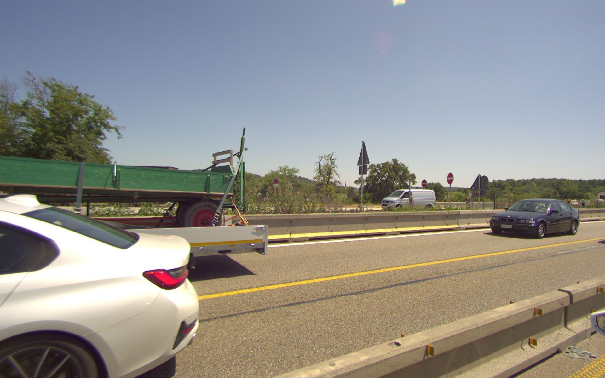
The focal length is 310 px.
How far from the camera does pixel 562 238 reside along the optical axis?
1065 centimetres

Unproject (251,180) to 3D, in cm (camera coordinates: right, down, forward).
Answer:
(-109, -22, 635)

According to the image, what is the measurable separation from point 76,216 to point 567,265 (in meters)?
8.74

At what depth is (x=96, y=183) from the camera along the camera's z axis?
463 centimetres

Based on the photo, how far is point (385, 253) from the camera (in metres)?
7.60

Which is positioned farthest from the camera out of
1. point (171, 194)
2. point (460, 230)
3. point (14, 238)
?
point (460, 230)

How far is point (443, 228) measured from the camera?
12.8m

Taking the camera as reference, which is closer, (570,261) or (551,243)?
(570,261)

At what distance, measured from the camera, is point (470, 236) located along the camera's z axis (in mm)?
10870

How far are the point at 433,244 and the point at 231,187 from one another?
20.8 ft

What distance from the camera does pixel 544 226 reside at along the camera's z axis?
11.8 m

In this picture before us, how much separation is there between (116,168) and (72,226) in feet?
9.59

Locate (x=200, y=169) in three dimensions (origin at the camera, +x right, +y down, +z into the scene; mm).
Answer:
(-1815, -363, 5389)

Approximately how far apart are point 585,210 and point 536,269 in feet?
66.4

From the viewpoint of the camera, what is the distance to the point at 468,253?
7917mm

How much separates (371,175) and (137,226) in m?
79.0

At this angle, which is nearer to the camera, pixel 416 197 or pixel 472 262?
pixel 472 262

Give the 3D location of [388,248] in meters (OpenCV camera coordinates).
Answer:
(2.25, 1.47, 8.32)

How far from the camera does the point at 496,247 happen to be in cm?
875

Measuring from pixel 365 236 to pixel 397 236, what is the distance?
114cm

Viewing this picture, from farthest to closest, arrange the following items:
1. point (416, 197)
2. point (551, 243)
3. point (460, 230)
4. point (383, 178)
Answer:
point (383, 178), point (416, 197), point (460, 230), point (551, 243)

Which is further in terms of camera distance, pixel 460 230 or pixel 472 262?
pixel 460 230

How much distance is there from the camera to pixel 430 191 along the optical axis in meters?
27.5
